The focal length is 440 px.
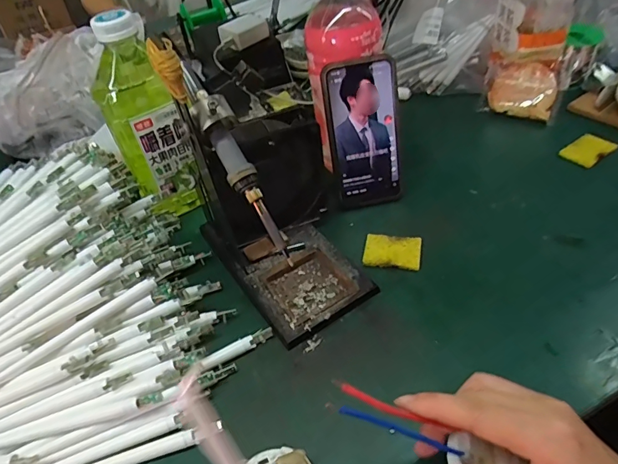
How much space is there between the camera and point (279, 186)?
0.463 meters

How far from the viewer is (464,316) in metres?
0.390

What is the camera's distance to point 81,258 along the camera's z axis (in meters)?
0.409

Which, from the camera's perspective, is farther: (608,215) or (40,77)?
(40,77)

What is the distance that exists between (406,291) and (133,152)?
1.042 feet

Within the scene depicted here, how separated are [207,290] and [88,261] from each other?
0.368 ft

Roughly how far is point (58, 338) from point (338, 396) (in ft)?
0.790

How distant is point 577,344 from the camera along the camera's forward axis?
14.15 inches

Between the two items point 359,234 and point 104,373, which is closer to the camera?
point 104,373

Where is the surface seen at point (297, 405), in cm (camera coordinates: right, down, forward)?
(-0.9, 13.8, 34.9)

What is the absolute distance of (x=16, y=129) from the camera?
63.0cm

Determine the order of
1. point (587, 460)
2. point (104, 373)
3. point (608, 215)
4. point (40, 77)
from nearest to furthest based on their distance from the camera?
point (587, 460), point (104, 373), point (608, 215), point (40, 77)

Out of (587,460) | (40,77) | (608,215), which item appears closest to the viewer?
(587,460)

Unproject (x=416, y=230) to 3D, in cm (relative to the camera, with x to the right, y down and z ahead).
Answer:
(11.5, -0.1, 47.1)

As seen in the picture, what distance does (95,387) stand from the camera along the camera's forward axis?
13.57 inches

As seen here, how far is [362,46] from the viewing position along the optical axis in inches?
17.65

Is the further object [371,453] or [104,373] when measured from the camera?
[104,373]

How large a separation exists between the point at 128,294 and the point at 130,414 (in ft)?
0.336

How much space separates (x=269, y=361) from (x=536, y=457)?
21.3 cm

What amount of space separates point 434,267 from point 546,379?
13.7cm

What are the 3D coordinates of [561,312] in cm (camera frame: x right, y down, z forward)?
(22.0, 7.0, 38.3)

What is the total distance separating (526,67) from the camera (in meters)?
0.580

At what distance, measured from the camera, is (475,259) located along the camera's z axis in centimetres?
44.1
